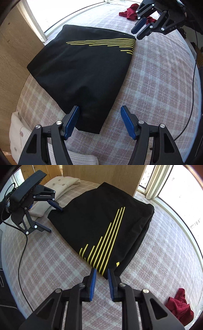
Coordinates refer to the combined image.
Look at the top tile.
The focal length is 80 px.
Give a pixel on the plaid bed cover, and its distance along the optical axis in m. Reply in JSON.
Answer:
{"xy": [158, 82], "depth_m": 0.118}

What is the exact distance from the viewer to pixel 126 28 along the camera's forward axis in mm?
186

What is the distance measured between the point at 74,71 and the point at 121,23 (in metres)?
0.23

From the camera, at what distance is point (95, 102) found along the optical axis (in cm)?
11.3

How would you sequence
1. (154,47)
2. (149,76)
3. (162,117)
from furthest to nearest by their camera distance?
(154,47) > (149,76) > (162,117)

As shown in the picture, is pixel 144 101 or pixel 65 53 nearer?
pixel 144 101

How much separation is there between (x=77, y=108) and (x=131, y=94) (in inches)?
3.38

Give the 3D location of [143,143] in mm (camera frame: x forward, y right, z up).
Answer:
(43, 35, -46)

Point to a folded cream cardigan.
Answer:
(19, 137)

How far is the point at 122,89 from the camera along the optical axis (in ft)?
0.41

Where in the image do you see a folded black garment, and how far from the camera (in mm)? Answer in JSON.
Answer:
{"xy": [82, 70], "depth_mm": 135}

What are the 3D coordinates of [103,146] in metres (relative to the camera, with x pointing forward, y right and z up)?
(0.094, 0.004, -0.093)

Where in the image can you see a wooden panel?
(12,51)

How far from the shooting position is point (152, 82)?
0.395 feet

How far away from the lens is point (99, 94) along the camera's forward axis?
0.12 meters

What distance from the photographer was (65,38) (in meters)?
0.17

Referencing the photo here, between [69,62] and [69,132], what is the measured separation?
0.13 m

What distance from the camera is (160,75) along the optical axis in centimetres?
12.3

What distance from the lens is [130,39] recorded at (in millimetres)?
150

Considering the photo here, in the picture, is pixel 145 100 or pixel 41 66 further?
pixel 41 66

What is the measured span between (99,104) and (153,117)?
0.09 m
